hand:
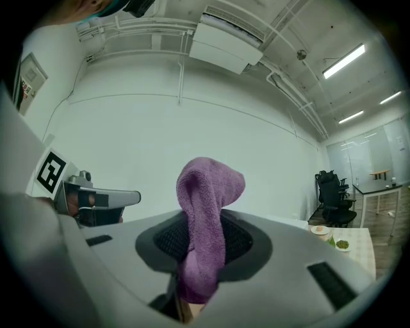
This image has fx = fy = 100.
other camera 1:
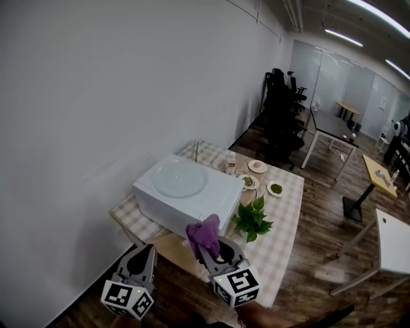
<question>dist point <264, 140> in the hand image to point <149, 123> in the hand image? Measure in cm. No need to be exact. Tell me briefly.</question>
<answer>Somewhere around 149 centimetres.</answer>
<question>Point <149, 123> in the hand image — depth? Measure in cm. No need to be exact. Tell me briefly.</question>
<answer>Estimated at 80 centimetres.</answer>
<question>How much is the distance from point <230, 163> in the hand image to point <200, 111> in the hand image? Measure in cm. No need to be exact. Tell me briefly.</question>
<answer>Just about 66 centimetres.</answer>
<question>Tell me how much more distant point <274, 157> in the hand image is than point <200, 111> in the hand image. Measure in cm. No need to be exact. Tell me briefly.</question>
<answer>Around 27 centimetres deeper.</answer>
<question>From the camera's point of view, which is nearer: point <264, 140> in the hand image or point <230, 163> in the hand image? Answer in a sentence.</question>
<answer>Point <230, 163> in the hand image is nearer.</answer>
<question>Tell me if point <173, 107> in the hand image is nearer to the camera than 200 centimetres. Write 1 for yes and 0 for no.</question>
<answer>1</answer>
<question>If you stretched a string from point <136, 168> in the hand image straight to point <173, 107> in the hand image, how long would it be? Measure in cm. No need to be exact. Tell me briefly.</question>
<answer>Estimated: 71 centimetres.</answer>
